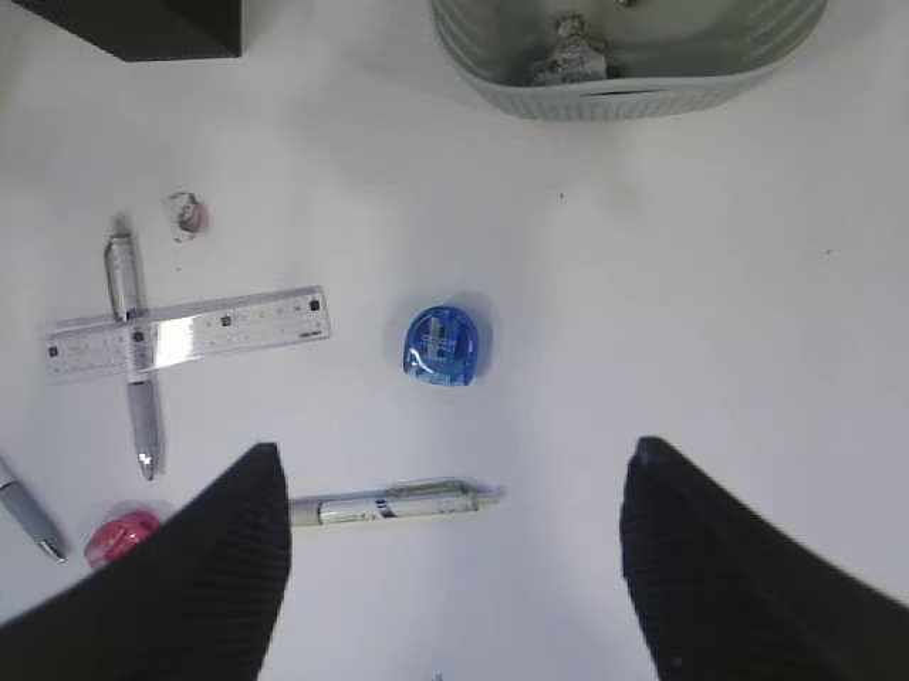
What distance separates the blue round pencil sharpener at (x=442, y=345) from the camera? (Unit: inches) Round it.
14 inches
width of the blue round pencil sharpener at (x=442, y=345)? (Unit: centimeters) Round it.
4 centimeters
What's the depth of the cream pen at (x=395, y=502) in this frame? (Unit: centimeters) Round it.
36 centimeters
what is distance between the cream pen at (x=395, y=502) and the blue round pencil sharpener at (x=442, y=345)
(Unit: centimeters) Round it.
9 centimeters
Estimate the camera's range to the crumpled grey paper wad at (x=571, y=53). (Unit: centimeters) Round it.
34 centimeters
